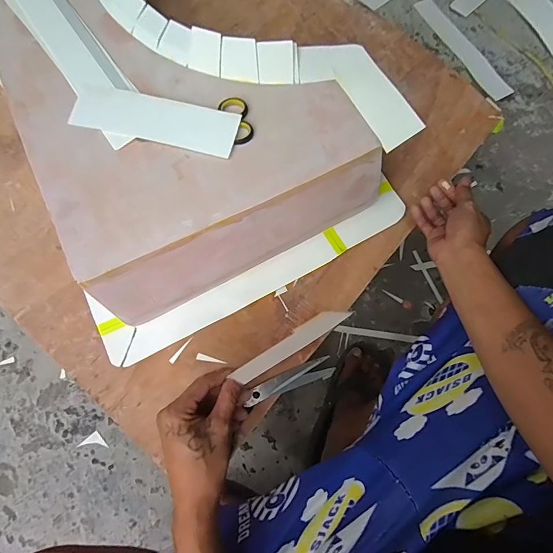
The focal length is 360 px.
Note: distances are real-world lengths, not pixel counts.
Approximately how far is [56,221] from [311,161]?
1.008 feet

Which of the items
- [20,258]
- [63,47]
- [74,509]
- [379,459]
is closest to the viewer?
[379,459]

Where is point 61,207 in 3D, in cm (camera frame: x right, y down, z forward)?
(-25.1, -8.0, 41.4)

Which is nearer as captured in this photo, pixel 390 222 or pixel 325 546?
pixel 325 546

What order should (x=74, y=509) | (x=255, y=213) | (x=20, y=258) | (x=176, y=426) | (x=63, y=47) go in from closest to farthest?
(x=176, y=426) → (x=255, y=213) → (x=63, y=47) → (x=20, y=258) → (x=74, y=509)

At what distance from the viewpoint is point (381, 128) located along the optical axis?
1.440 feet

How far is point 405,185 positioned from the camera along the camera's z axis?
22.54 inches

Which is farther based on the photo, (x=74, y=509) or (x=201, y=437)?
(x=74, y=509)

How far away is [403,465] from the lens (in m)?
0.36

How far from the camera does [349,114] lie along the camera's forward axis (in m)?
0.45

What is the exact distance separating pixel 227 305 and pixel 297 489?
0.821 ft

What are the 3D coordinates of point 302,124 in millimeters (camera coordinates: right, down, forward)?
(32, -192, 447)

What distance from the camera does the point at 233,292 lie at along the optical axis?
53.0cm

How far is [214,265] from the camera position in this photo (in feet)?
1.49

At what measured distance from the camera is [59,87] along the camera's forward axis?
0.46m

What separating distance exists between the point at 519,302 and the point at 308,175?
0.880 ft

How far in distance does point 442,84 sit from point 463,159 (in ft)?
0.51

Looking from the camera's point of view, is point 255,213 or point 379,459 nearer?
point 379,459

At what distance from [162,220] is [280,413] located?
1.535 ft

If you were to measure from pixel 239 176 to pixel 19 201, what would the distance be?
0.40 metres

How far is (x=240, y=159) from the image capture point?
0.43 metres

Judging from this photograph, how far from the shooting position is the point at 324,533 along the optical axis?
34.1cm

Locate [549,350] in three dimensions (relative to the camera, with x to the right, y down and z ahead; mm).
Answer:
(250, 68, 326)
